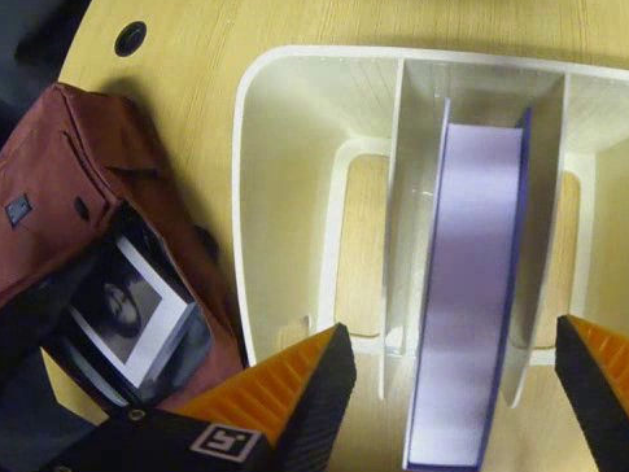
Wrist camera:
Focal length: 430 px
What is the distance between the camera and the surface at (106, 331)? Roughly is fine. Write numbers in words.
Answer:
forty centimetres
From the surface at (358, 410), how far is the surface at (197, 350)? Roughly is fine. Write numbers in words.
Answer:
sixteen centimetres
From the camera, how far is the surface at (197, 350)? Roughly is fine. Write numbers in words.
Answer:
thirty-seven centimetres
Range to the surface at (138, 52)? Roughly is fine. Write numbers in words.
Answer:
forty-four centimetres
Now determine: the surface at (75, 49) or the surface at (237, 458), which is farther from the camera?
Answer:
the surface at (75, 49)
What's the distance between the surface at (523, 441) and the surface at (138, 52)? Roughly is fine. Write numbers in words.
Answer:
sixty-two centimetres
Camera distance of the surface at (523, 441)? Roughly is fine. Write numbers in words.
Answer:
thirty-two centimetres
